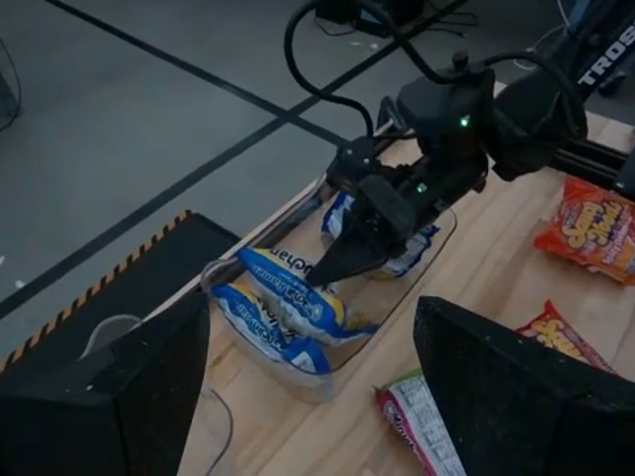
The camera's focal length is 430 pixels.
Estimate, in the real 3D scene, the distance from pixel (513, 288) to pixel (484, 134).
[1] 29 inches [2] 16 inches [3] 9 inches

[3] 9 inches

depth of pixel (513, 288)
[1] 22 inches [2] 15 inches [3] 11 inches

[1] 22 inches

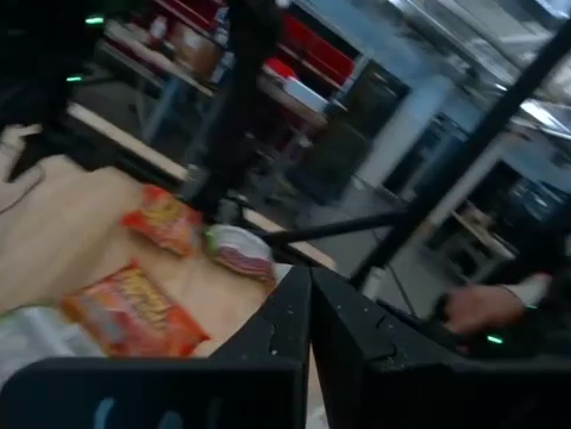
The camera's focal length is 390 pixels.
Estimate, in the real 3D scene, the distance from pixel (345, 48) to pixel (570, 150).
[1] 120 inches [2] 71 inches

[1] 120 inches

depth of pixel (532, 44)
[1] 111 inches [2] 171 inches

[2] 171 inches

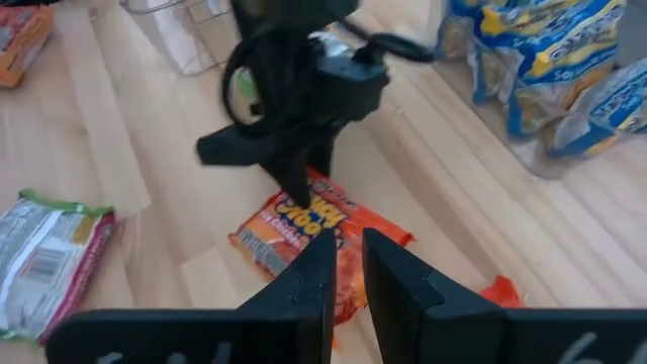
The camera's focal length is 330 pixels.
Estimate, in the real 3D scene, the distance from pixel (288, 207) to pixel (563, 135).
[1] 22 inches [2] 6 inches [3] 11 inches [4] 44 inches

[3] 11 inches

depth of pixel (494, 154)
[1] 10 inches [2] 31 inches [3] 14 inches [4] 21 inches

[3] 14 inches

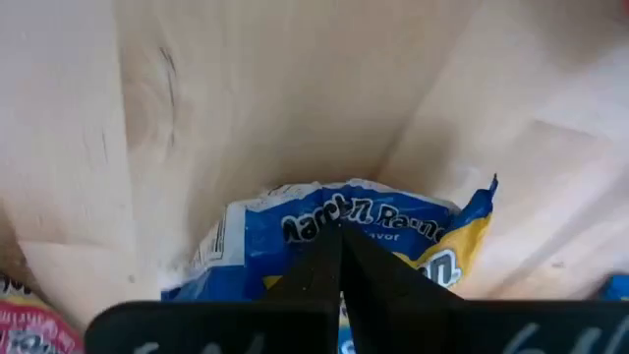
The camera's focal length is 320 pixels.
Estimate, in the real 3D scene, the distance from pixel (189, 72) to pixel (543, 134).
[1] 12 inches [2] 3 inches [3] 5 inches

[3] 5 inches

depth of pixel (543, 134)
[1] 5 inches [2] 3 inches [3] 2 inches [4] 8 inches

[1] 5 inches

